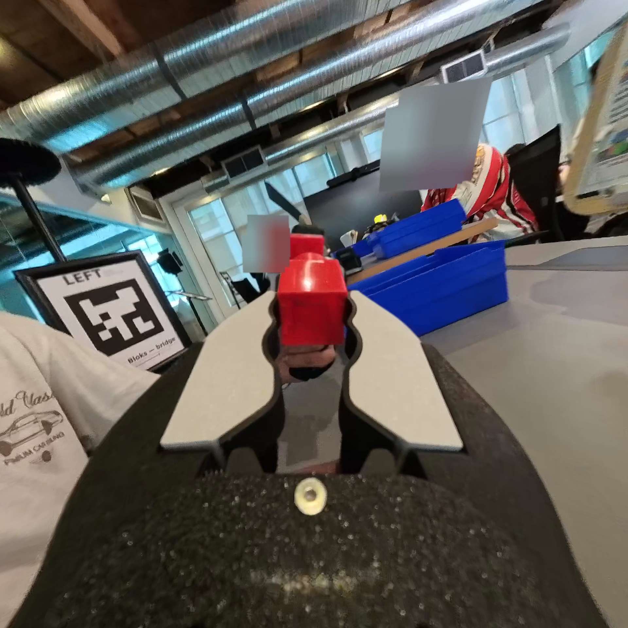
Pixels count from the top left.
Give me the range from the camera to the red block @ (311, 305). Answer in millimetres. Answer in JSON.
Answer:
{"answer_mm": 125}
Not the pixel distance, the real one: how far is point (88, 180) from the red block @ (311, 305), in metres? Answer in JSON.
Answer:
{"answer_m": 4.203}
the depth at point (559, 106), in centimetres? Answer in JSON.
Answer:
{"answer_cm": 452.0}
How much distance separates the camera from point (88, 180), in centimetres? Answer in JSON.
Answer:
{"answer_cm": 304.3}
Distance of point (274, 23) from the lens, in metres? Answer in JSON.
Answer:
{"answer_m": 2.164}
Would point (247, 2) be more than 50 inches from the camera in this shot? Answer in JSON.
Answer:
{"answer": true}
